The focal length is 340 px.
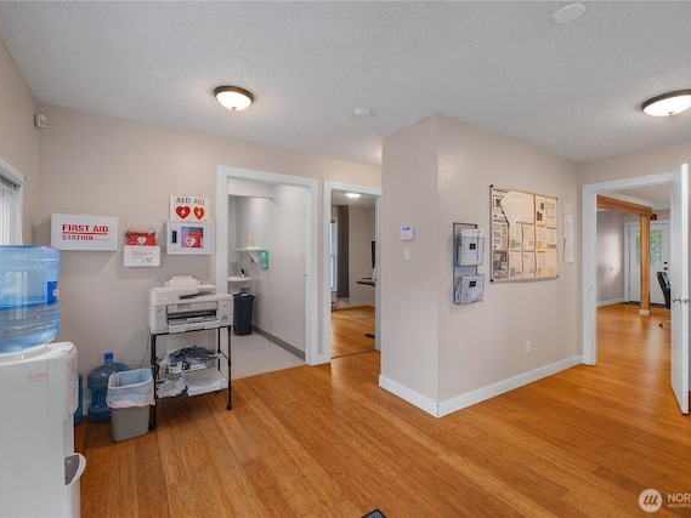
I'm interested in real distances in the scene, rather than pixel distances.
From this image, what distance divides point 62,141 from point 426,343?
3284 millimetres

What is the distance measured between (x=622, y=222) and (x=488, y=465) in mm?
9251

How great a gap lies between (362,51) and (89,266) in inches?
103

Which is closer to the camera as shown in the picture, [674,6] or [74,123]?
[674,6]

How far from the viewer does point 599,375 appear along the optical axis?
350 cm

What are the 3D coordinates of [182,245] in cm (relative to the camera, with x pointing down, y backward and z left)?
(-12, -311, 145)

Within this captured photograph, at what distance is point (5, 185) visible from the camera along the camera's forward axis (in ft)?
7.11

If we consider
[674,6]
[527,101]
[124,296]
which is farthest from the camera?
[124,296]

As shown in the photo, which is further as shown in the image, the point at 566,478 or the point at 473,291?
the point at 473,291

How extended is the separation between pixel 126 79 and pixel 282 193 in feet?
7.98

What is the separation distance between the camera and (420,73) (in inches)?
83.4

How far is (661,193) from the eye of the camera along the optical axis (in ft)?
19.4

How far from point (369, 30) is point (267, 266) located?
387 cm

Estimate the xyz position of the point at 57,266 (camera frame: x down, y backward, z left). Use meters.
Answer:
(0.05, -2.33, 1.88)

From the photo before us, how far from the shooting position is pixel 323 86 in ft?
7.63

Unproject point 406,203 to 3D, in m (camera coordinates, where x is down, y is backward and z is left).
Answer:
(-0.50, -2.99, -0.55)

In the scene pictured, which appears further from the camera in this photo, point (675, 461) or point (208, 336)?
point (208, 336)

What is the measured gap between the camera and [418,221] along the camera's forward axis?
2.87m

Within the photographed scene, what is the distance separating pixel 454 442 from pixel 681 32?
8.80 feet

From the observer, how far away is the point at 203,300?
277 cm

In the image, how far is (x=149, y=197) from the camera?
3.03 m

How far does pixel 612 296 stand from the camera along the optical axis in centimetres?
827

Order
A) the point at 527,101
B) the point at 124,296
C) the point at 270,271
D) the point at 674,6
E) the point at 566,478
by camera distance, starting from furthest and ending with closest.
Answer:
the point at 270,271 → the point at 124,296 → the point at 527,101 → the point at 566,478 → the point at 674,6
